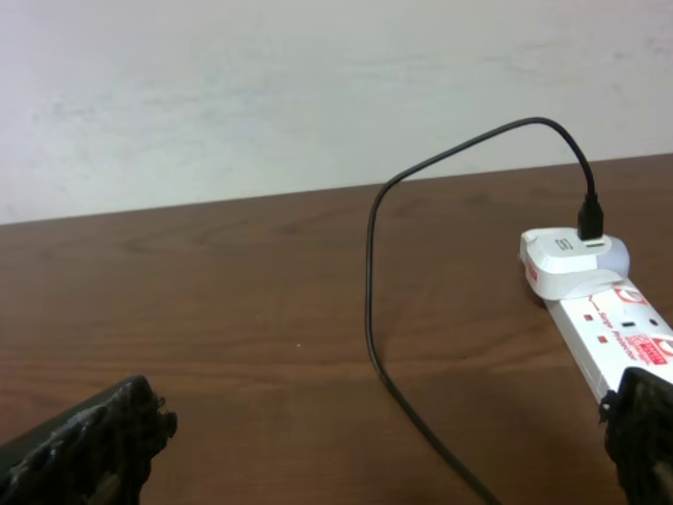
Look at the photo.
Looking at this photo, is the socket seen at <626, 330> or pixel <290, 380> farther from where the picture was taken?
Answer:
pixel <290, 380>
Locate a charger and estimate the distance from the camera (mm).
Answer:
<369, 282>, 409 millimeters
